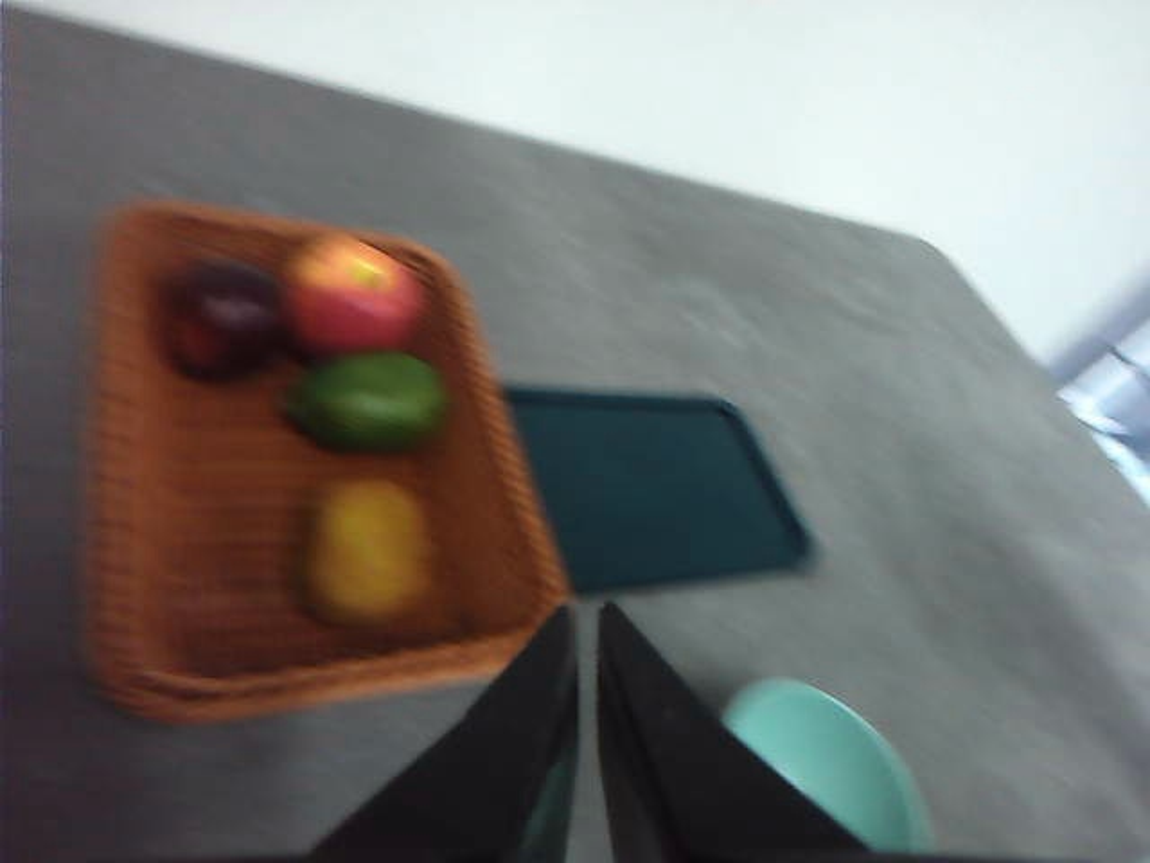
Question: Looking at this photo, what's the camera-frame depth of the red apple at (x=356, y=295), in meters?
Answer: It's roughly 0.445 m from the lens.

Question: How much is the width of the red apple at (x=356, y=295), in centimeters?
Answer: Probably around 7.5 cm.

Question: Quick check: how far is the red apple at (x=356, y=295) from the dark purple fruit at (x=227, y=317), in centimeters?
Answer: 6.6 cm

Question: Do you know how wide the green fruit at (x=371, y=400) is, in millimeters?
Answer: Just about 51 mm.

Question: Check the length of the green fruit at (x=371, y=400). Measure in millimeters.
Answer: Approximately 82 mm.

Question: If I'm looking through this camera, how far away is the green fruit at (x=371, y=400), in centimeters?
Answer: I'd estimate 42.8 cm.

